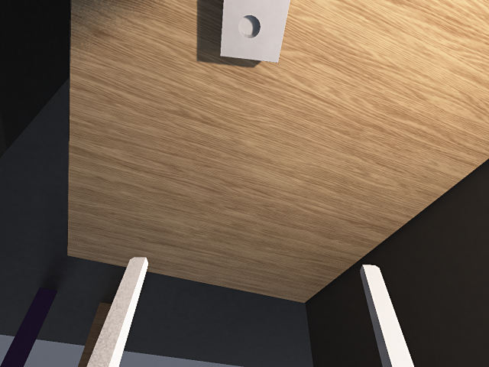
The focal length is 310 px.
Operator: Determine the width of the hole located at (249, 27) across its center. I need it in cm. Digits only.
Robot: 2.6
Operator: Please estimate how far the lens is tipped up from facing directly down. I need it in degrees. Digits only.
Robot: 45
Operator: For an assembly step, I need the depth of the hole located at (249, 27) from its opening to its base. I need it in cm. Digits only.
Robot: 1.1
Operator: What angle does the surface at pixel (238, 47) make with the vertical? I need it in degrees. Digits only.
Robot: 90
